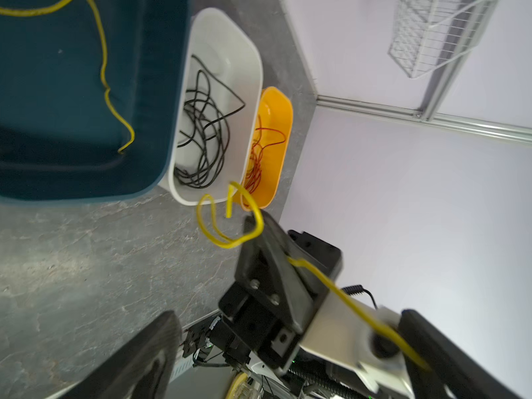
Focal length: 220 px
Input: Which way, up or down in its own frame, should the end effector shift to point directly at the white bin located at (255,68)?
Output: up
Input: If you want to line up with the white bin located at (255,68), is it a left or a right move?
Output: left
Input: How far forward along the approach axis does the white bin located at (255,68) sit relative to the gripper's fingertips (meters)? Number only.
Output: 0.371
